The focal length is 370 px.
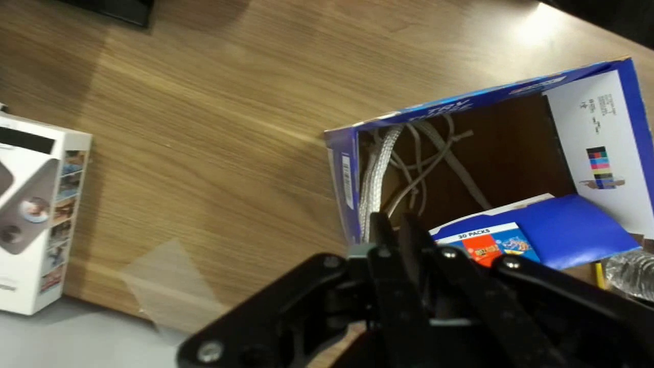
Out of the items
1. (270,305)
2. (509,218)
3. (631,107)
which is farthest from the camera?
(509,218)

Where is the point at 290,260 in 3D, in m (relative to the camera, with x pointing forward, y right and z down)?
(0.535, -0.053, 0.107)

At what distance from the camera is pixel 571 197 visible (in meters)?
0.365

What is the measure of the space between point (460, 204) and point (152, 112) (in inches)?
17.48

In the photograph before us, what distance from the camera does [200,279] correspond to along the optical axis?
52.9 cm

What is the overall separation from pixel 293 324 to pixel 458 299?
45 mm

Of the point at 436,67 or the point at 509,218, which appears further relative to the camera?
the point at 436,67

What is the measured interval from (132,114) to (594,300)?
0.535m

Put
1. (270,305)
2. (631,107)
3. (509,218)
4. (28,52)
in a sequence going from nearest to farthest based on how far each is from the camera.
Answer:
(270,305) < (631,107) < (509,218) < (28,52)

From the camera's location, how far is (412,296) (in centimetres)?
9.7

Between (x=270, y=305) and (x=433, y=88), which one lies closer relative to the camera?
(x=270, y=305)

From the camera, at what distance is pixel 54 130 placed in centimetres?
44.8

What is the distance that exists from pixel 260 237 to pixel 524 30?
18.25 inches

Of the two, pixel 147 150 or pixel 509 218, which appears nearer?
pixel 509 218

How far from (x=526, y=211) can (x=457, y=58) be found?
25.1 centimetres

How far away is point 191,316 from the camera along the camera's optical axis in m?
0.534

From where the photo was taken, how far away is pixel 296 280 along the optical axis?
0.363ft

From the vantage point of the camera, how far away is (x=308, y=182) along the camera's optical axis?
52.4cm

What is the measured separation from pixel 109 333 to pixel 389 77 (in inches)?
20.38

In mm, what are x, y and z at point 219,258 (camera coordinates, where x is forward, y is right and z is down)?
(528, -152, 102)

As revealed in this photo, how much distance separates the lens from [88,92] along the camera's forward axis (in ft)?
1.624

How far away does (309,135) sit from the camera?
51.6cm

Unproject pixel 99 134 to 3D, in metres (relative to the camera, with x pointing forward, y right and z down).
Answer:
(0.502, -0.305, -0.070)
